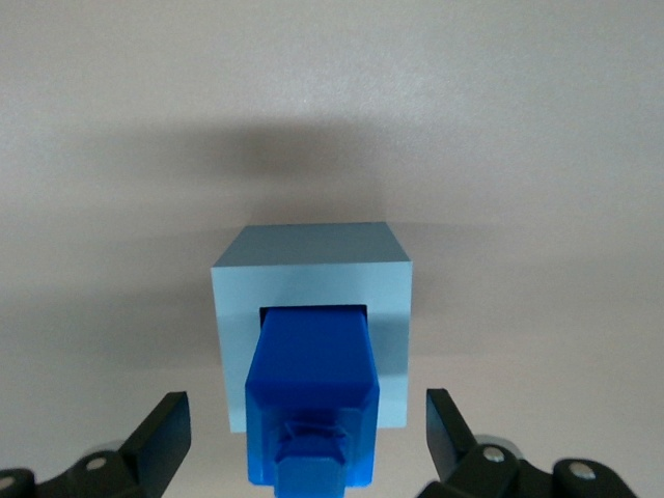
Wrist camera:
Q1. Does the gap between the lens and the point at x=23, y=405 exceed 6 in?
A) No
B) Yes
A1. B)

Q2. From this vantage point, how far off is the point at x=297, y=160?
A) 9.6 in
B) 20.2 in
A2. A)

Q3. Give the 3D distance separating the point at x=256, y=236 and the point at x=150, y=342.
A) 7.6 in
B) 4.7 in
A3. B)

Q4. Figure out whether the point at x=109, y=367 or the point at x=256, y=236 is nearer the camera.
A) the point at x=109, y=367
B) the point at x=256, y=236
A4. B)

Q5. The point at x=150, y=342 is how far from the camera?
A) 10.8 in
B) 6.6 in
C) 29.4 in
D) 17.9 in
A5. A)

Q6. How do the point at x=101, y=380 and the point at x=28, y=94 compare, which is closer to the camera?
A) the point at x=28, y=94
B) the point at x=101, y=380
A6. A)

